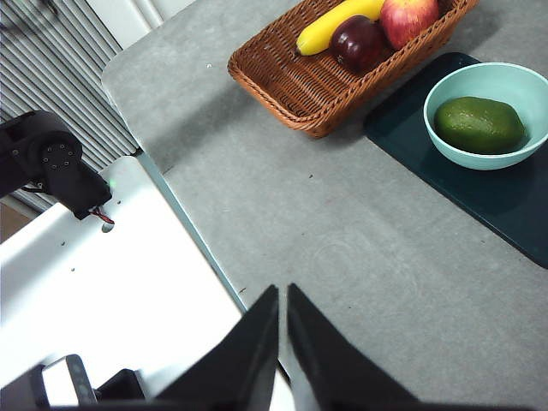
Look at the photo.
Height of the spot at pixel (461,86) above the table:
4.4 centimeters.
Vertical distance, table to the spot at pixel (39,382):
11.9 centimeters.
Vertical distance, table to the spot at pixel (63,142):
12.1 centimeters.
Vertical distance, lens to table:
38.2 centimeters.
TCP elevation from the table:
26.5 centimeters.
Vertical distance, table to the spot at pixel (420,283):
0.0 centimeters.
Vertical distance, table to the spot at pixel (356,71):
2.4 centimeters.
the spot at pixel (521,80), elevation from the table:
5.0 centimeters.
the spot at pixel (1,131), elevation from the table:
16.8 centimeters.
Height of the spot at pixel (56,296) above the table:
0.0 centimeters.
